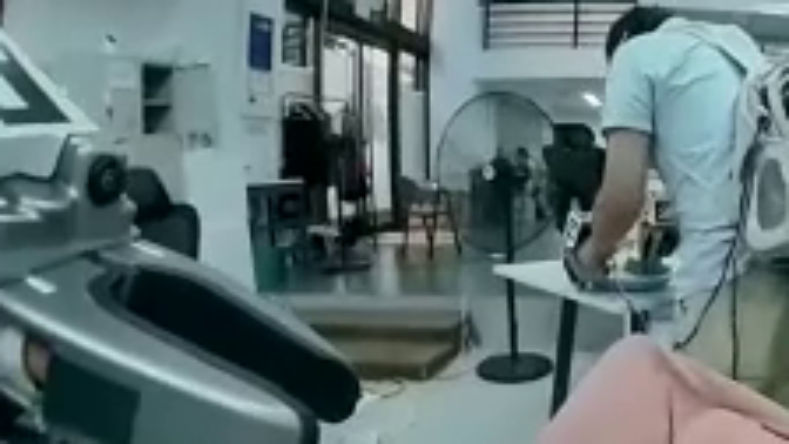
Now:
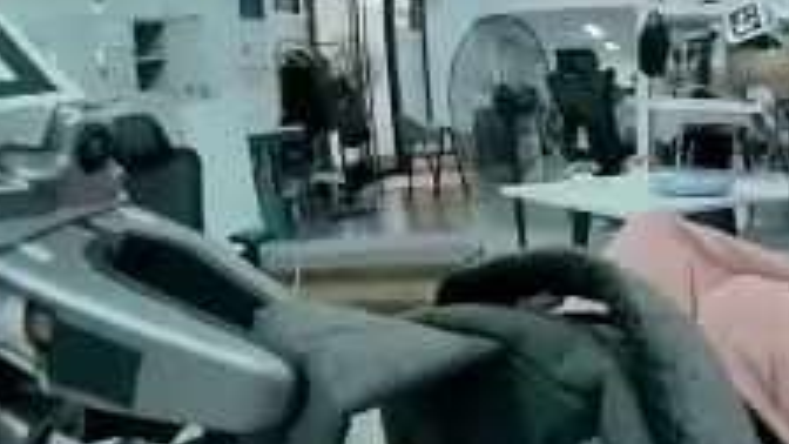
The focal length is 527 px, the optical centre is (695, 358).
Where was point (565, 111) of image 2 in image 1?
[559, 182]
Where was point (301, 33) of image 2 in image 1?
[306, 87]
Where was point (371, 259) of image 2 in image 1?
[361, 316]
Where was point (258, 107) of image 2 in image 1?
[260, 157]
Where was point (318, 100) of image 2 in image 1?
[319, 154]
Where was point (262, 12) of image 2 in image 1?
[270, 63]
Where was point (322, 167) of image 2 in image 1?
[318, 220]
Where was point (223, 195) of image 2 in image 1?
[219, 245]
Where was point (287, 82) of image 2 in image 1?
[289, 134]
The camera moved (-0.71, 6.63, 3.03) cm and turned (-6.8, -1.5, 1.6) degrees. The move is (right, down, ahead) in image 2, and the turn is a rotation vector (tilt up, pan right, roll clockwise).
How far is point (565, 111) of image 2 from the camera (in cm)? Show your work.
Match in image 1: (559, 182)
Lens distortion: too large to triangulate
Depth ≈ 330.0 cm
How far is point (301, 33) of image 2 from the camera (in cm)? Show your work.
Match in image 1: (306, 87)
Lens distortion: too large to triangulate
Depth ≈ 397.2 cm
